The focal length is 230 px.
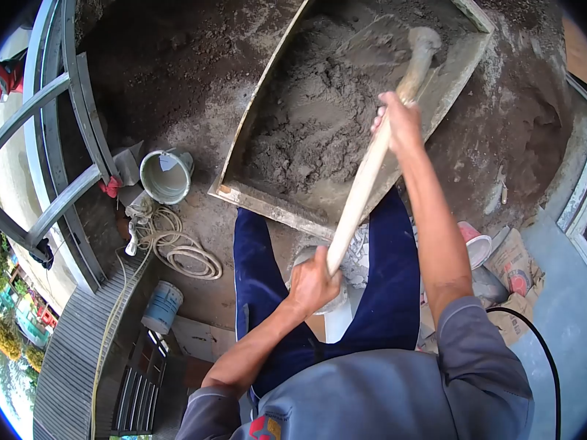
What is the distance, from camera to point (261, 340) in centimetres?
37.3

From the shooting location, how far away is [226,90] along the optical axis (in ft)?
2.47

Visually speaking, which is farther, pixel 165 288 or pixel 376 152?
pixel 165 288

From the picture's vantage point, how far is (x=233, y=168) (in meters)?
0.79

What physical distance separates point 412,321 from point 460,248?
0.26m

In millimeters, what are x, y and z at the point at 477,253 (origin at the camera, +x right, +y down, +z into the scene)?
(1074, 184, 980)

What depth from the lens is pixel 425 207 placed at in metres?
0.33

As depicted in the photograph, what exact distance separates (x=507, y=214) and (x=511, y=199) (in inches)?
4.25

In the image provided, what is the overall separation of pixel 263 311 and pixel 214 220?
2.335ft

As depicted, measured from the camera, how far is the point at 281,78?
584 mm

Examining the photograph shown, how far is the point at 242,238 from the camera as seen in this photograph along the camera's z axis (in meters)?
0.81

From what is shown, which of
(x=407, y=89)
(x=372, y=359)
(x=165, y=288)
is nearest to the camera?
(x=372, y=359)

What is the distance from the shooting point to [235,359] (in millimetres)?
354

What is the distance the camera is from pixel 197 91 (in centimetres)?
73.8

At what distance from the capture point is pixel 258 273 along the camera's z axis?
666 millimetres

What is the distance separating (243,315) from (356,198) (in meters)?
0.42

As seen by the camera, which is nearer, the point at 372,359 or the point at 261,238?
the point at 372,359

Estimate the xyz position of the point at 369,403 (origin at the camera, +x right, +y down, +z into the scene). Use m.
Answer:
(0.082, 0.198, 0.173)

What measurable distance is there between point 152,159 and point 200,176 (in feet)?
0.80

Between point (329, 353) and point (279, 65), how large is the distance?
0.77m

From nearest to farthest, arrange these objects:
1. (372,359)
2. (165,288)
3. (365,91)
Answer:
(372,359) < (365,91) < (165,288)

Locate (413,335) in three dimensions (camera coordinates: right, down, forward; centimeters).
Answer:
(28.5, 27.3, 42.8)

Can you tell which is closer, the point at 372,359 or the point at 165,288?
the point at 372,359
